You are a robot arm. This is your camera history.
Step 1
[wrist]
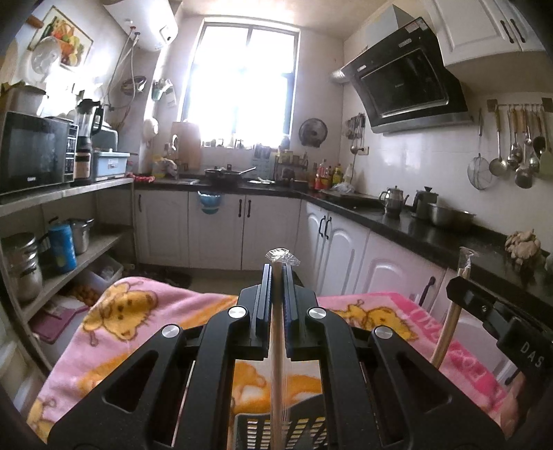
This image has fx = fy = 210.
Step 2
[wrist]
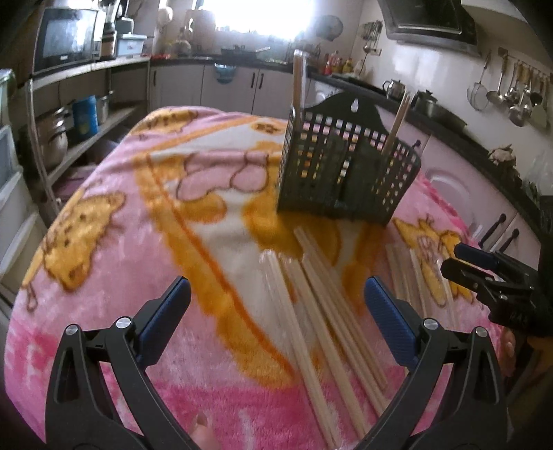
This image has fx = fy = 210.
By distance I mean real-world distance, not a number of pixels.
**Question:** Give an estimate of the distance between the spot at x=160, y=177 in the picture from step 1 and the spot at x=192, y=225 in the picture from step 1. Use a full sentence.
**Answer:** The direct distance between the spot at x=160, y=177 in the picture from step 1 and the spot at x=192, y=225 in the picture from step 1 works out to 0.63 metres.

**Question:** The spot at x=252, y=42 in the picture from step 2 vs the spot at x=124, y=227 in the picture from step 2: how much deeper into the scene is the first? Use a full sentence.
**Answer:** Behind the spot at x=124, y=227 in the picture from step 2, at a greater camera distance, sits the spot at x=252, y=42 in the picture from step 2, by 1.29 metres.

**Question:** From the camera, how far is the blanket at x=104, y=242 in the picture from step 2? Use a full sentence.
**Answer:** The z-distance from the camera to the blanket at x=104, y=242 in the picture from step 2 is 0.18 metres.

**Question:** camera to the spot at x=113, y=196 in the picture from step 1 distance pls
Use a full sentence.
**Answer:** Measured from the camera, the spot at x=113, y=196 in the picture from step 1 is 1.24 metres away.

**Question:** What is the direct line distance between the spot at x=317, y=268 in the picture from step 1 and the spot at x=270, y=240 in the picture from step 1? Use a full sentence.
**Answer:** A string stretched from the spot at x=317, y=268 in the picture from step 1 to the spot at x=270, y=240 in the picture from step 1 would measure 0.46 metres.

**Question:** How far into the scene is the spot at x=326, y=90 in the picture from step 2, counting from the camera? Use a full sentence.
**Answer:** The estimated depth of the spot at x=326, y=90 in the picture from step 2 from the camera is 1.21 metres.

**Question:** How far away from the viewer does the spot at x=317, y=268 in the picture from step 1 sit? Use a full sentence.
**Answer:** The spot at x=317, y=268 in the picture from step 1 lies at roughly 1.28 metres from the camera.

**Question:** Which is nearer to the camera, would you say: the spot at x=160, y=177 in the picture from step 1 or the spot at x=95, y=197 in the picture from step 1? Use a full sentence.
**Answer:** Of the two, the spot at x=160, y=177 in the picture from step 1 and the spot at x=95, y=197 in the picture from step 1, the one nearest the camera is the spot at x=95, y=197 in the picture from step 1.

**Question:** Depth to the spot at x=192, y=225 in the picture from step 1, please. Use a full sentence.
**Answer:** Along the camera's viewing axis, the spot at x=192, y=225 in the picture from step 1 is 1.45 metres out.

